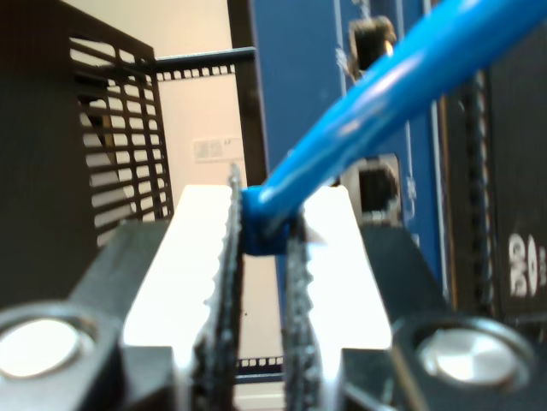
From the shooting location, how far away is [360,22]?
13.5cm

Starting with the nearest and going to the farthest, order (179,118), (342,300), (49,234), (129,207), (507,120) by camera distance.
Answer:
(342,300), (507,120), (49,234), (129,207), (179,118)

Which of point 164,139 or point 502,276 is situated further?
point 164,139

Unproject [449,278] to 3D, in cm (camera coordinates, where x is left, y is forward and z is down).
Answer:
(-4.4, 13.7, 2.0)

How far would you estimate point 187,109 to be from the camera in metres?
2.275

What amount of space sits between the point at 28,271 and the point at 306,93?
0.225 meters

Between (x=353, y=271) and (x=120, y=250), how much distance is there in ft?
0.123

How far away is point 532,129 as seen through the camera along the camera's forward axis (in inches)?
4.99

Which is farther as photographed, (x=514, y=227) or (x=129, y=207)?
(x=129, y=207)

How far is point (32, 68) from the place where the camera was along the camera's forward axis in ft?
1.021

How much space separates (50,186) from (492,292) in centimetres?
27.0

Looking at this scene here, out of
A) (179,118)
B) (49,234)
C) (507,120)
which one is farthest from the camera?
(179,118)

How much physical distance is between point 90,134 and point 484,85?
308 mm

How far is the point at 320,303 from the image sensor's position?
0.240 feet

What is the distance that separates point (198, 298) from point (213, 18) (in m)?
2.836

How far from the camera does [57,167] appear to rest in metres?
0.328

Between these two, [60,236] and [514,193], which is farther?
[60,236]

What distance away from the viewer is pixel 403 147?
5.45 inches

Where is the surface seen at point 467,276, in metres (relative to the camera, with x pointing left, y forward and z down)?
(-0.049, 0.136, 0.019)

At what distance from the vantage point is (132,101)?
1.524 ft

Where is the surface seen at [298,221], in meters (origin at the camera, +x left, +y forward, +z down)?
(-0.003, 0.094, 0.003)

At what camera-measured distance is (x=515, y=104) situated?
0.126 metres

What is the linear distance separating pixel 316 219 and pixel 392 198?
0.050 m
